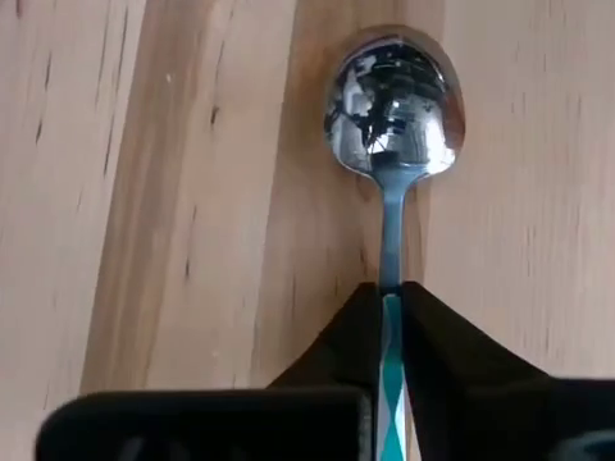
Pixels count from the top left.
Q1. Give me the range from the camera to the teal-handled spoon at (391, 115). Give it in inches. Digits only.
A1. 3.6

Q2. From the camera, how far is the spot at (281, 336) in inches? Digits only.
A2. 3.9

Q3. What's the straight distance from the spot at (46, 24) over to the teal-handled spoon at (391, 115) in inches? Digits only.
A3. 3.5

